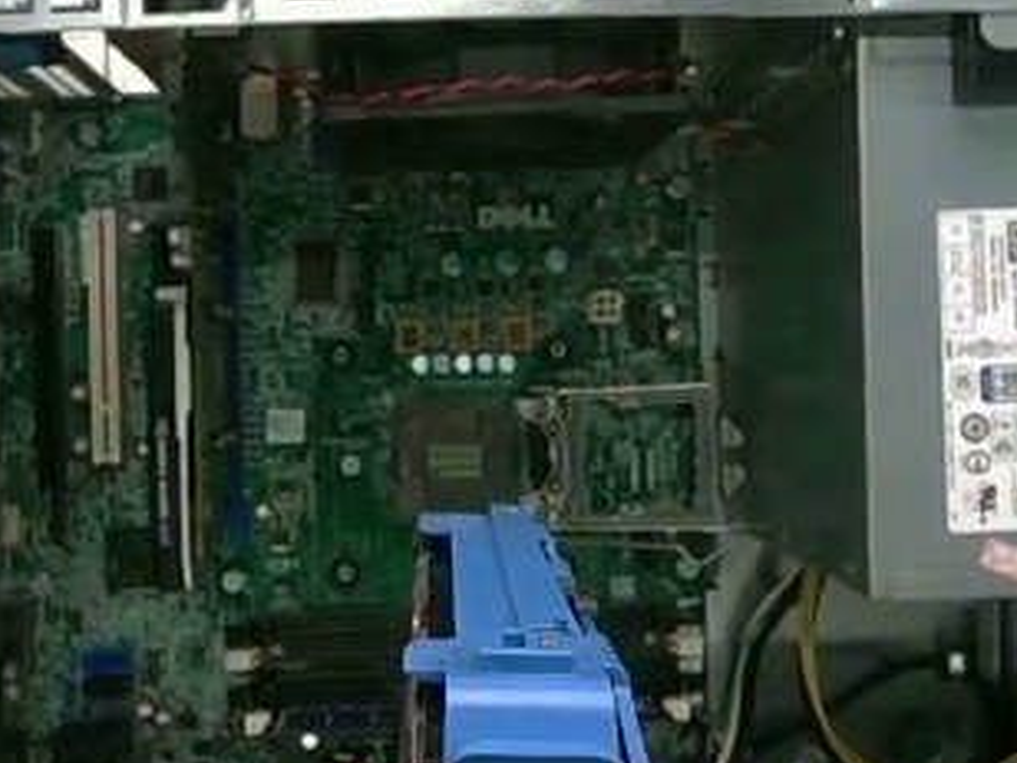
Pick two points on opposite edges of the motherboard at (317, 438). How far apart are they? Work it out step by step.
Physical size ≈ 24.8 cm
Edge pixels: (1, 443), (734, 433)
Size in pixels = √((734 - 1)² + (443 - 433)²) = 733 px
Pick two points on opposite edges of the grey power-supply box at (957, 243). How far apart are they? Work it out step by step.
Physical size ≈ 13.7 cm
Edge pixels: (949, 30), (971, 598)
Size in pixels = √((971 - 949)² + (598 - 30)²) = 568 px
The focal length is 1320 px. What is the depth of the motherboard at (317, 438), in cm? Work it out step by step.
Depth = focal length × physical size / size in pixels = 1320 × 24.8 / 733 = 44.7 cm
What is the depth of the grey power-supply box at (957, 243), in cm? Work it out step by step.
Depth = focal length × physical size / size in pixels = 1320 × 13.7 / 568 = 31.8 cm
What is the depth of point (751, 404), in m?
0.419
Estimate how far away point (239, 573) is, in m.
0.450
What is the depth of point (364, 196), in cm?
45.4
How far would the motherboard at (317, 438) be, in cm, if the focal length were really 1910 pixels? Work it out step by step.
Depth = focal length × physical size / size in pixels = 1910 × 24.8 / 733 = 64.6 cm
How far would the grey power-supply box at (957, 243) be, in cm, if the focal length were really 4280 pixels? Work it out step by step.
Depth = focal length × physical size / size in pixels = 4280 × 13.7 / 568 = 103.2 cm
